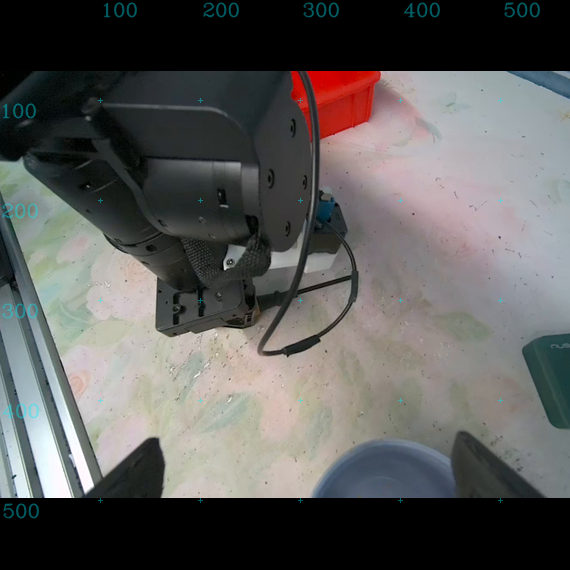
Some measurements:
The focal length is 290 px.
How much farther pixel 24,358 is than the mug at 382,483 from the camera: 0.112 m.
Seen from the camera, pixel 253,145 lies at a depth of 0.103 m.
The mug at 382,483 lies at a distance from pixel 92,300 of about 0.349 m.
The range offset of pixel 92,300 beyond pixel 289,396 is 0.081 m.
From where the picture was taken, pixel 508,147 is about 0.367 m away.
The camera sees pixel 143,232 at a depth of 0.163 m.
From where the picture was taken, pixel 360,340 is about 0.283 m away.
